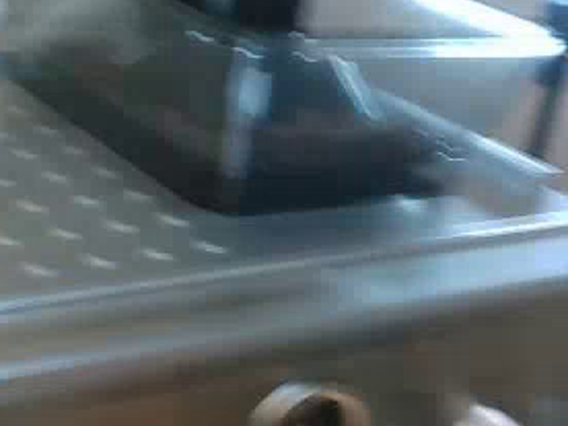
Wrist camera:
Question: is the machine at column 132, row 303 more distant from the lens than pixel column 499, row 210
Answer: No

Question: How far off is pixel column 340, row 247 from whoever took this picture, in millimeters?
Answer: 341

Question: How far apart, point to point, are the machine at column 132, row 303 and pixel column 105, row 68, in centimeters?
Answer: 12.5

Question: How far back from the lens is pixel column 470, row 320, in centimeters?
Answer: 35.0

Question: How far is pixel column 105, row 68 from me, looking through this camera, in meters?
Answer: 0.390

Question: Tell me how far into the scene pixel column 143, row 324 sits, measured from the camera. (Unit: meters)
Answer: 0.284

